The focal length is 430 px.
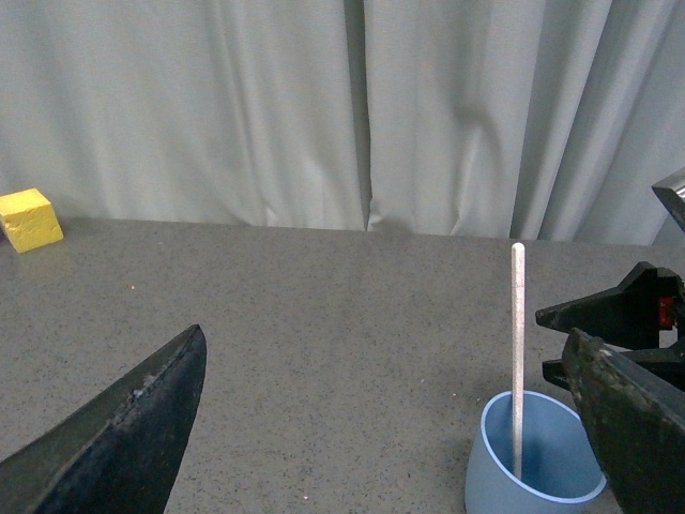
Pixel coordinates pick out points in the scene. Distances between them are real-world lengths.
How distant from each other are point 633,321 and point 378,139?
0.385 m

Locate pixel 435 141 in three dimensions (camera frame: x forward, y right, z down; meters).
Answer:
(0.611, 0.133, -0.173)

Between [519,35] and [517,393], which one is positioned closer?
[517,393]

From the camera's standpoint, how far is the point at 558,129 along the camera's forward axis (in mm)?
600

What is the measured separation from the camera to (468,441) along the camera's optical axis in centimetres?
39.0

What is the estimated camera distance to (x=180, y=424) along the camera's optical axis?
85 millimetres

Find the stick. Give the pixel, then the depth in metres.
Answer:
(519, 354), 0.282 metres

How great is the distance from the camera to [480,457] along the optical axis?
0.950 ft

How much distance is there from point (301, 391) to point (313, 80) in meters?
0.389

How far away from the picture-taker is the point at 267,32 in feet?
1.703

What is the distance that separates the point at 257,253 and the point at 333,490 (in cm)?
36.7

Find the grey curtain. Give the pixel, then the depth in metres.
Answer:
(344, 106), 0.572 metres

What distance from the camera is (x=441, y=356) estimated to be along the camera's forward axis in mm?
475

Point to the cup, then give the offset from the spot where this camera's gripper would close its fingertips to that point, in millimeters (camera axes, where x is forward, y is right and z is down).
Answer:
(534,466), offset (228, 140, 140)

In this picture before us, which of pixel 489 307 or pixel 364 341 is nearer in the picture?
pixel 364 341

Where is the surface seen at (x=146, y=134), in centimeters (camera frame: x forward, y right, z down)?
(59.8, -27.6, -18.1)

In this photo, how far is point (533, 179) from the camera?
65.5cm

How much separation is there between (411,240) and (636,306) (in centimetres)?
40.1

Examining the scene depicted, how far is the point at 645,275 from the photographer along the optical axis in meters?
0.298

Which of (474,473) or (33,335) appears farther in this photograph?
(33,335)

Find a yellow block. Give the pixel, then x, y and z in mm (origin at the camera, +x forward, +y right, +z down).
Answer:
(29,221), at (582, -430, -58)
